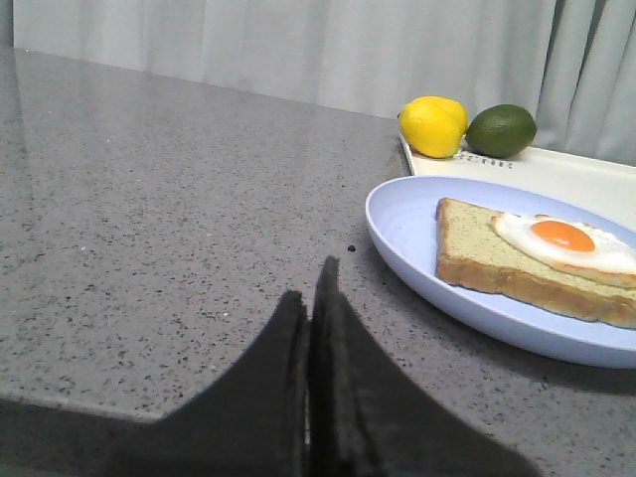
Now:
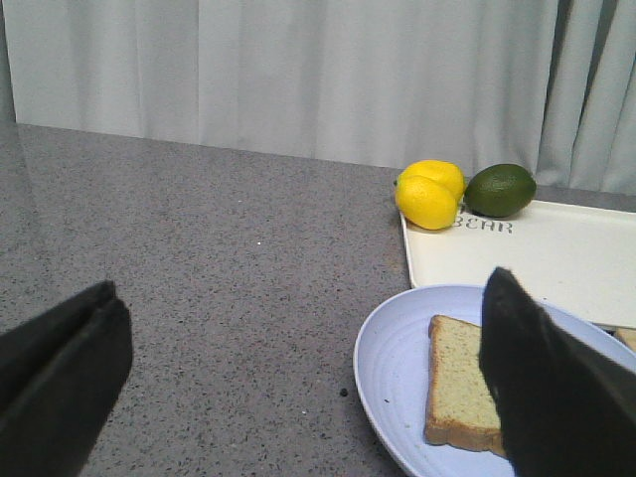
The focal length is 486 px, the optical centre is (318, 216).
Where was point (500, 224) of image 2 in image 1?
[500, 162]
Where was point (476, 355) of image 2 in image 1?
[485, 224]
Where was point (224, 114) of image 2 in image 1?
[227, 53]
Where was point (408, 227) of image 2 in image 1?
[411, 154]
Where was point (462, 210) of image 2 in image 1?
[463, 149]
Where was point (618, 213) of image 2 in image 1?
[614, 164]
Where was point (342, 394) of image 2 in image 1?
[350, 249]
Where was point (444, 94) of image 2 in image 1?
[448, 45]
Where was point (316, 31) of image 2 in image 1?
out of view
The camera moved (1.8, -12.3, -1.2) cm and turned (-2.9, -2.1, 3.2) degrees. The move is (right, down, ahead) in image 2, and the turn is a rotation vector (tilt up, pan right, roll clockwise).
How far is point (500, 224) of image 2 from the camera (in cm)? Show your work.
Same point in image 1: (500, 162)
Lens distortion: small
Corrected for the turn = (500, 162) rotated by (2.9, 2.1, -3.2) degrees = (518, 125)
Disparity in y = 125 − 224 = -99 px
Pixels from centre = 125 − 216 = -91 px
Depth = (focal length × move down − pixels from centre × move ahead) ÷ disparity = (486 × (-12.3) − (-91) × (-1.2)) ÷ (-99) = (-5977.8 − 109.2) ÷ (-99) = -6087 ÷ (-99) = 61.5 cm
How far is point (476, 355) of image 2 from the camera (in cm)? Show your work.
Same point in image 1: (485, 224)
Lens distortion: small
Corrected for the turn = (485, 224) rotated by (2.9, 2.1, -3.2) degrees = (505, 189)
Disparity in y = 189 − 355 = -166 px
Pixels from centre = 189 − 216 = -27 px
Depth = (focal length × move down − pixels from centre × move ahead) ÷ disparity = (486 × (-12.3) − (-27) × (-1.2)) ÷ (-166) = (-5977.8 − 32.4) ÷ (-166) = -6010.2 ÷ (-166) = 36.2 cm
